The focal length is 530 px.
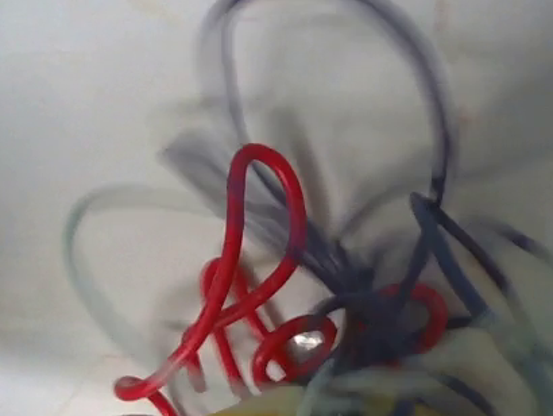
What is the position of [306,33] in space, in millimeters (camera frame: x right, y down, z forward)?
(5, -29, 90)

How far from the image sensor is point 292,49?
9.2 centimetres

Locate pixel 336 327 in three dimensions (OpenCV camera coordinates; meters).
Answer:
(0.011, 0.022, 0.098)

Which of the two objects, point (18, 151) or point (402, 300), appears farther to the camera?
point (18, 151)

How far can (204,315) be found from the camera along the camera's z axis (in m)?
0.105

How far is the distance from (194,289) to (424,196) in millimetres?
54

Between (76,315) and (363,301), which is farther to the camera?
(76,315)

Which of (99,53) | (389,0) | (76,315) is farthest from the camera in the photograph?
(76,315)

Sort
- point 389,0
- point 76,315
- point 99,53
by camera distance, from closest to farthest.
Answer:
point 389,0, point 99,53, point 76,315

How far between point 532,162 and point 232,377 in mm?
74

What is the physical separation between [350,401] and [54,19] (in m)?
0.098

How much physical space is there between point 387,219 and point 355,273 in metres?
0.012

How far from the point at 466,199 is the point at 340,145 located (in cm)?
2.3

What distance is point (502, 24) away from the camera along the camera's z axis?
75 millimetres

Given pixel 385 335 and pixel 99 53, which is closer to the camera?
pixel 385 335

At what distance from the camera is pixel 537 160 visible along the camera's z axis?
0.250ft

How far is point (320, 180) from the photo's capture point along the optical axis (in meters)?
0.095

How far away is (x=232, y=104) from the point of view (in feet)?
0.329

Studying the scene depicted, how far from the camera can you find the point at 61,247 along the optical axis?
13.3 cm

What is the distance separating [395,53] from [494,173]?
0.97 inches

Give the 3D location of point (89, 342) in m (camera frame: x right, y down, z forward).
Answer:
(-0.046, 0.034, 0.136)

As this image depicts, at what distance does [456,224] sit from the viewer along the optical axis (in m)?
0.084

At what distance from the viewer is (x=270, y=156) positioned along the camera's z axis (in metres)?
0.096
